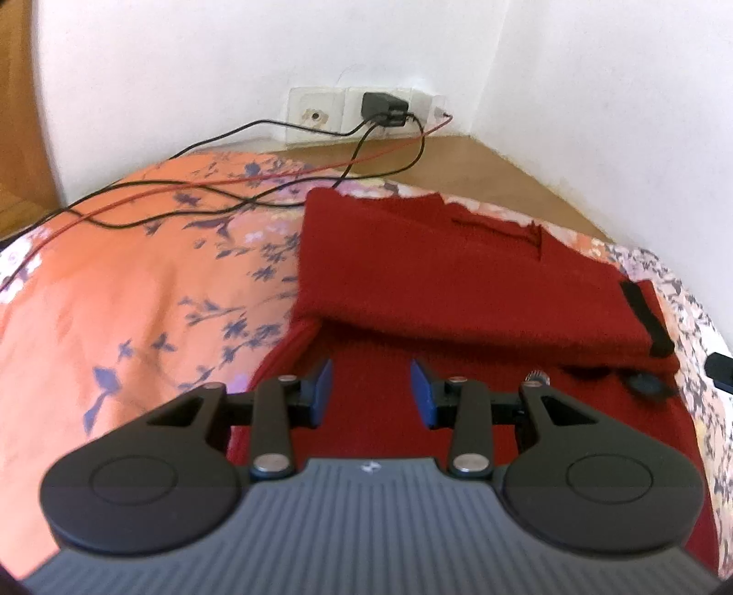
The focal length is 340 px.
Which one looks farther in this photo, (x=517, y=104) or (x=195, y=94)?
(x=517, y=104)

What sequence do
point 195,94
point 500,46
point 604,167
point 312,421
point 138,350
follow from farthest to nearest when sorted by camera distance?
point 500,46, point 604,167, point 195,94, point 138,350, point 312,421

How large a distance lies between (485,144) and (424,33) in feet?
0.97

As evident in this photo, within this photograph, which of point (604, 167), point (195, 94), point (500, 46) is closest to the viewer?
point (195, 94)

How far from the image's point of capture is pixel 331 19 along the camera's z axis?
362mm

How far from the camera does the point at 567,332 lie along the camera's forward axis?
0.819ft

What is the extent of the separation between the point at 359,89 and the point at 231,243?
0.33 meters

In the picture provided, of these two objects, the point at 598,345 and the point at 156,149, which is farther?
the point at 156,149

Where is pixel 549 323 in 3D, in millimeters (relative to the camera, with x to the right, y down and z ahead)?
(148, 34, 254)

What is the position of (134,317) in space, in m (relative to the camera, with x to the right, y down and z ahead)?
(-0.184, 0.027, 0.217)

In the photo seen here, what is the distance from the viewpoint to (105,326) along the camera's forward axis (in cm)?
21.0

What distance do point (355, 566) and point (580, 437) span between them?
0.06 meters

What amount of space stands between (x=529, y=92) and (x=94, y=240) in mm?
728

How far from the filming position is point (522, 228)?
412 millimetres

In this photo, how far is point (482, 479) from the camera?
2.21 inches

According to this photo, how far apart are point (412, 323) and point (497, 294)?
9.0 centimetres

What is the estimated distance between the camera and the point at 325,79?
1.416 feet

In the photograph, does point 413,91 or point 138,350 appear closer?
point 138,350

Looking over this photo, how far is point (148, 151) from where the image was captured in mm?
346

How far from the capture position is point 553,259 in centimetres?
37.4

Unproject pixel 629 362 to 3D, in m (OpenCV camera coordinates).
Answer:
(0.256, 0.079, 0.258)

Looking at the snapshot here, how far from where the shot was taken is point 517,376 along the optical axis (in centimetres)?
24.4

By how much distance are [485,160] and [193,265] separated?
550mm
